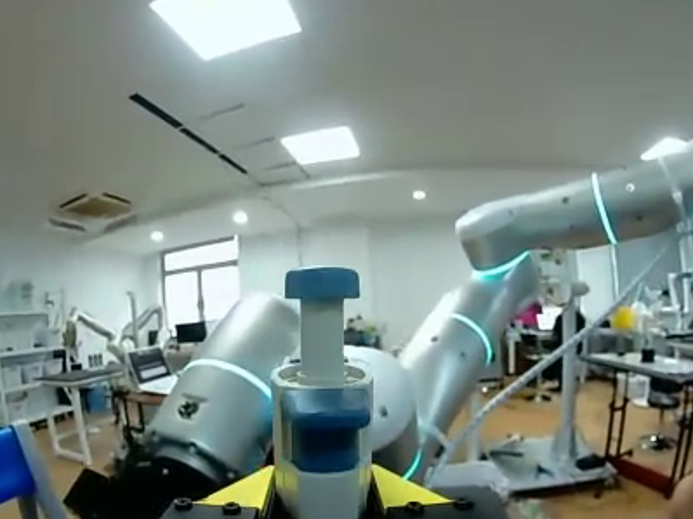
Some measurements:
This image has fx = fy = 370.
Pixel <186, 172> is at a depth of 3.37 m.
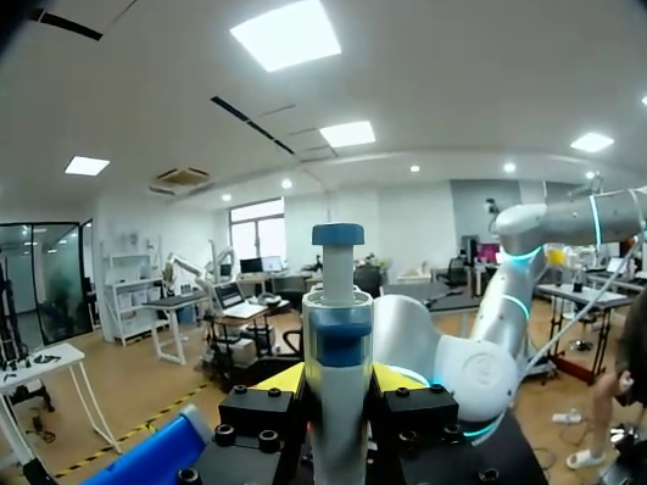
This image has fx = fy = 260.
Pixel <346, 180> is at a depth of 4.95 m.
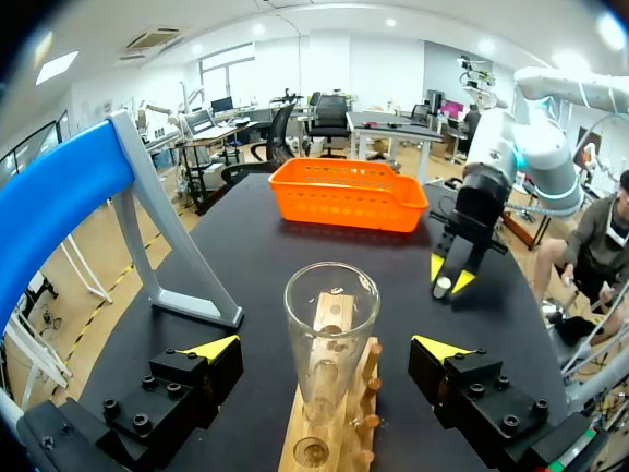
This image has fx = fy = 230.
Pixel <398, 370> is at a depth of 0.21 m.
